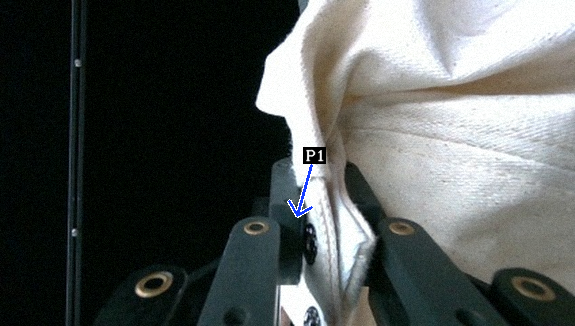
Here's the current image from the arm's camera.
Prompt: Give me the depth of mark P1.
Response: 8.4 centimeters

